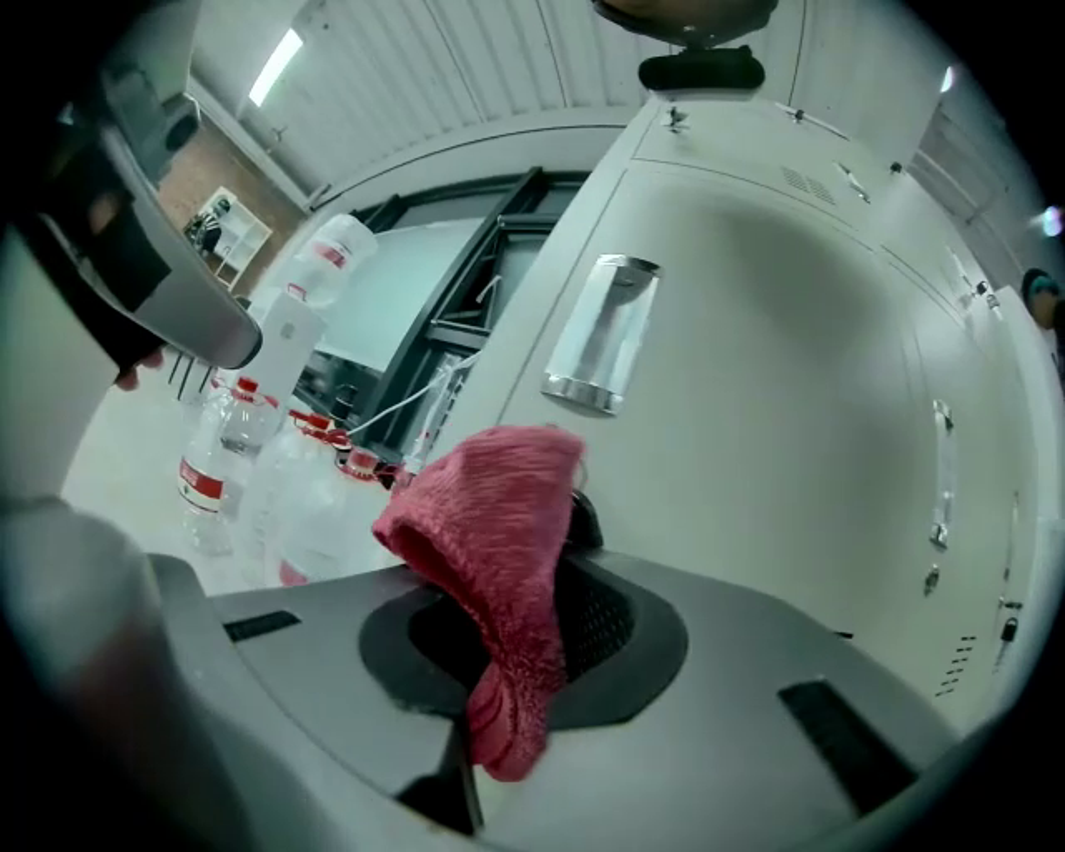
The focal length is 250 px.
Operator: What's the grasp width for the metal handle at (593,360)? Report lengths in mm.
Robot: Roughly 42 mm.
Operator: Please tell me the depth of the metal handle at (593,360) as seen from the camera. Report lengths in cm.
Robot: Approximately 13.0 cm.
